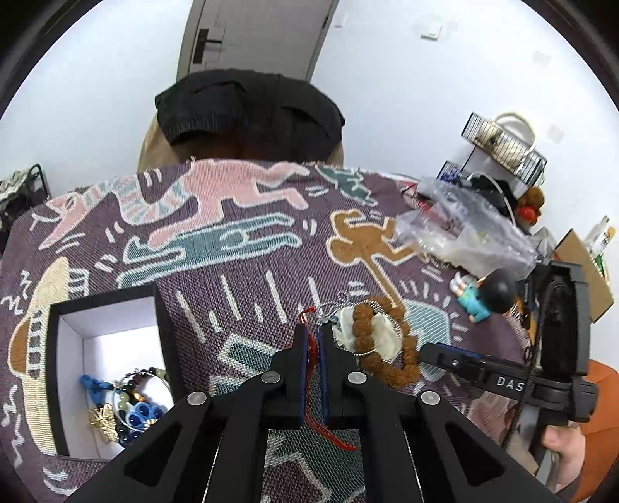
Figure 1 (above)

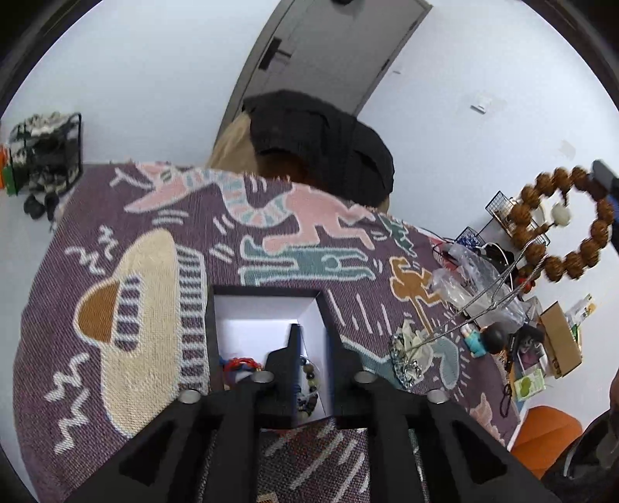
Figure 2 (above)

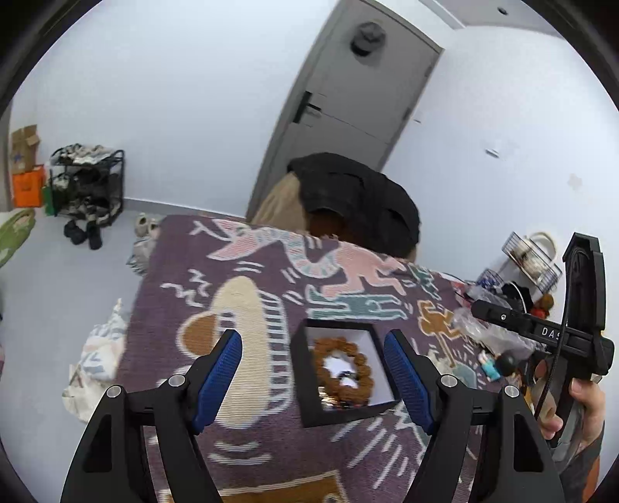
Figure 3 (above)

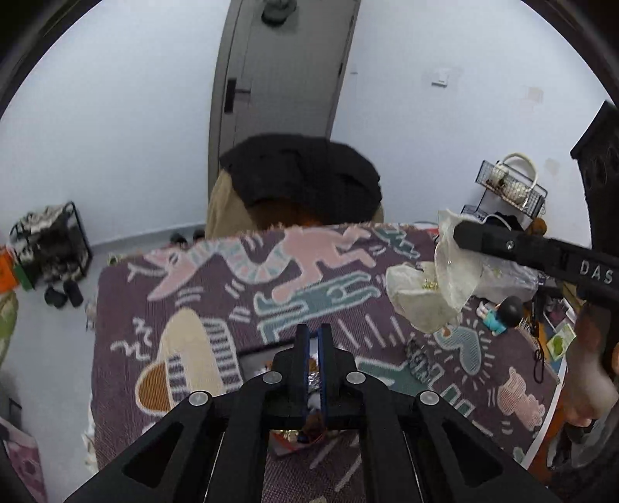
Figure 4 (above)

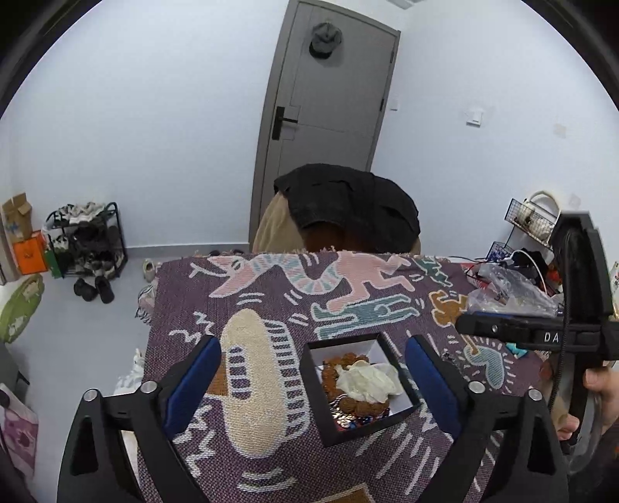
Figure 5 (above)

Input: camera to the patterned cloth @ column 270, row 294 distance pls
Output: 41.5 cm
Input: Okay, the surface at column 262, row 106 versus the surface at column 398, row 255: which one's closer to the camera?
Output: The surface at column 398, row 255
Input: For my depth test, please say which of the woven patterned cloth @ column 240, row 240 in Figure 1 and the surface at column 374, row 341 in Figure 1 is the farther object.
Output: The woven patterned cloth @ column 240, row 240 in Figure 1
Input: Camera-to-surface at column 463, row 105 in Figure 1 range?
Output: 59.1 cm
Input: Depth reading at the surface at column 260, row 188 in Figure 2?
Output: 37.3 cm
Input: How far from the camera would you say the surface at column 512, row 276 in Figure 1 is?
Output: 25.1 cm
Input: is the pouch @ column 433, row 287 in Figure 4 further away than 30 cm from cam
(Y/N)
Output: N
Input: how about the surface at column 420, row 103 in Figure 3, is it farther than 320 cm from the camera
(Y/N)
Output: N
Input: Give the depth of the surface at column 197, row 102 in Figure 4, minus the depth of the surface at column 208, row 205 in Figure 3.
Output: -57.3 cm
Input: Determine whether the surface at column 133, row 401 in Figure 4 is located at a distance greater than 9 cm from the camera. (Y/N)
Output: Y
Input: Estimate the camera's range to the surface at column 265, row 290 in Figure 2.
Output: 20.6 cm
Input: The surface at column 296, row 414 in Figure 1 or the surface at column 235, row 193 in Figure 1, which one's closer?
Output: The surface at column 296, row 414 in Figure 1
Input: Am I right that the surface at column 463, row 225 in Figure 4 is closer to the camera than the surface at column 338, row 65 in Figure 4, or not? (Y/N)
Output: Y
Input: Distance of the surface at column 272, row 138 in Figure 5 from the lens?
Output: 141.2 cm
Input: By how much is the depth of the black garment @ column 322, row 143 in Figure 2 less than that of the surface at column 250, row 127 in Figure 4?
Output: 77.4 cm
